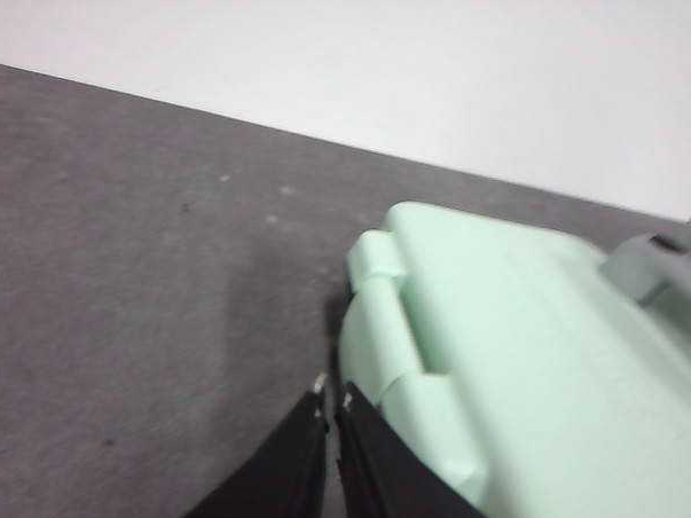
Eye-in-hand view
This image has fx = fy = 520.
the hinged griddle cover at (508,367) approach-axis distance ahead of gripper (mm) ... 91
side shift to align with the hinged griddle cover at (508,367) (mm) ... 74 to the right
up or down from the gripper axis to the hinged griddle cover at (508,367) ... down
